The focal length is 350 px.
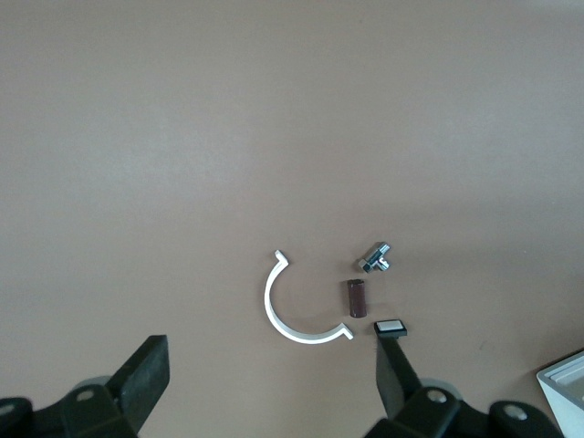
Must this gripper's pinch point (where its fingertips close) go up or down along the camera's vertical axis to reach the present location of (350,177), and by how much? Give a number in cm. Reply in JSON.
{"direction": "up", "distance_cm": 14.0}

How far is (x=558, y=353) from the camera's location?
2.124 ft

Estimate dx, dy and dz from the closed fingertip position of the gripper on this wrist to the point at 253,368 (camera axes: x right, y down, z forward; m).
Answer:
(-0.066, 0.203, 0.478)

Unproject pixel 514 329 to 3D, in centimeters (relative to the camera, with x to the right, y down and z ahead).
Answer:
(40.1, 19.5, 64.0)

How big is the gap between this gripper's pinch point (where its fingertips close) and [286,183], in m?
0.458

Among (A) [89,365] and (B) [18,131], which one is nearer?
(B) [18,131]

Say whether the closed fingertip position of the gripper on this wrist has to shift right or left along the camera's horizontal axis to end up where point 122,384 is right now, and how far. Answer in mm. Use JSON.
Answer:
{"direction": "left", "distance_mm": 46}

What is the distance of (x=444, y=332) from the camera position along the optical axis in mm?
639

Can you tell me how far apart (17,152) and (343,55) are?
1.871 feet

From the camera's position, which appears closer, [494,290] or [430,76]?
[430,76]

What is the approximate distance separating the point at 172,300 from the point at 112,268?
11.9cm

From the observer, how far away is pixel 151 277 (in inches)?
24.43

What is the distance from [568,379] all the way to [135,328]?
0.774 metres

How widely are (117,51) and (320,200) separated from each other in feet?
1.361

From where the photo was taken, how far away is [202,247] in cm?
61.5

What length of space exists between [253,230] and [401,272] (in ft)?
0.892

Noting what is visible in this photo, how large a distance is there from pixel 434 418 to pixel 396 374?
0.026 m

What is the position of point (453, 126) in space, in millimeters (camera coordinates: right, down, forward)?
(269, -163, 595)

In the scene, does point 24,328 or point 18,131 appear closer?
point 18,131

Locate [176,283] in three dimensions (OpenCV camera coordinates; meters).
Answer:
(-0.209, 0.107, 0.623)

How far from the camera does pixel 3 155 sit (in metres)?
0.592

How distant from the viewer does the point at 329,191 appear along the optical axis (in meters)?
0.606

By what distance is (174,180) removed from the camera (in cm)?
60.1

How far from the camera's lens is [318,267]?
0.622 metres

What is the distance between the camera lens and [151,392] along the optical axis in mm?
137
